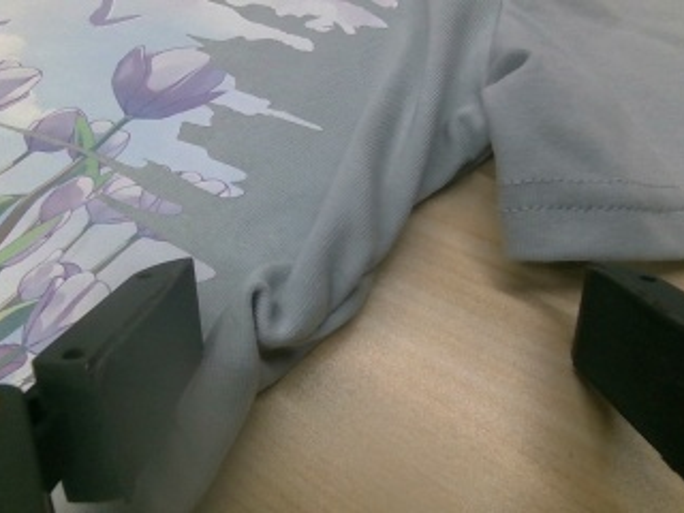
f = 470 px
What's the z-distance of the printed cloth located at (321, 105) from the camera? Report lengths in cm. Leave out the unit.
13.3

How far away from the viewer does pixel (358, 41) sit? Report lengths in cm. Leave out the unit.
14.6

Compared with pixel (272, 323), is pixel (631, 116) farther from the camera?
yes

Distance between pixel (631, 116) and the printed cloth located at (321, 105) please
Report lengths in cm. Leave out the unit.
8.5

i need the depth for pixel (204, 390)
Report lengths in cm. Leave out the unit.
8.7

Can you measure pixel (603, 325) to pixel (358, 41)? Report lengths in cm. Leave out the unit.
11.1

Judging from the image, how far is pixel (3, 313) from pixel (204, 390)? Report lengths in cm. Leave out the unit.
5.5

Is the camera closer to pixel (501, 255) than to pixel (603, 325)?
no

